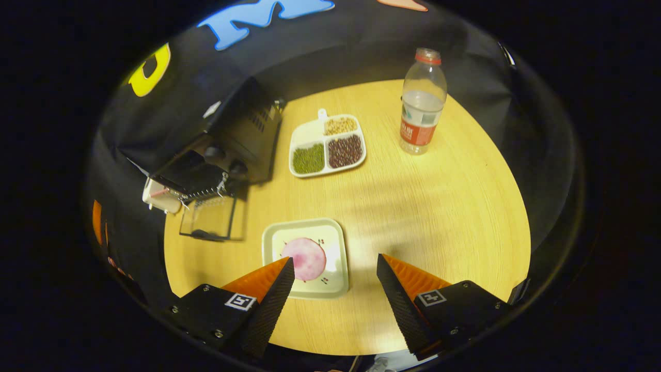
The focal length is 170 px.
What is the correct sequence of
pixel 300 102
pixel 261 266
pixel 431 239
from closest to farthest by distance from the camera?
pixel 431 239 → pixel 261 266 → pixel 300 102

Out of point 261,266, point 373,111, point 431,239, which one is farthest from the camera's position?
point 373,111

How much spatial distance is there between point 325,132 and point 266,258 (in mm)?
299

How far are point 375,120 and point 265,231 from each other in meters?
0.340

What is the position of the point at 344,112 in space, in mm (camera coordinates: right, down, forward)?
(32, -214, 364)

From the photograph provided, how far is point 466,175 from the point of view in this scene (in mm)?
223

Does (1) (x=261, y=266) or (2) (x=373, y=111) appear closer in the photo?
(1) (x=261, y=266)

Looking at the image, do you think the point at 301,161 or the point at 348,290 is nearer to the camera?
the point at 348,290

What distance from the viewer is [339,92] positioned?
0.415 m

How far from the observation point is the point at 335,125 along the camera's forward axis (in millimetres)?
328

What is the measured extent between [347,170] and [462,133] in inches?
11.13

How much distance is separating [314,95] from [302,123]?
5.94 inches

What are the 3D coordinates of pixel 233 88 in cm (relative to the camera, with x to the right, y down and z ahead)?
(-20.3, -24.0, 23.9)

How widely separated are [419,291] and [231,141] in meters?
0.303

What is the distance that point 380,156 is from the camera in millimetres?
284

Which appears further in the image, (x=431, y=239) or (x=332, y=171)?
(x=332, y=171)

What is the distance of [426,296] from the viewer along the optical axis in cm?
6.1

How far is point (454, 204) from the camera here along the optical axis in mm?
211

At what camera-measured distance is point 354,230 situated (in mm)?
242

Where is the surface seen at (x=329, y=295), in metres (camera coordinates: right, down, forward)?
(-0.003, 0.182, 0.206)

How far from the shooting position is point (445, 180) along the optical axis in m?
0.232

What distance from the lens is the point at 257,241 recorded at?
282mm

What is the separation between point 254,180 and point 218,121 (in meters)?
0.160
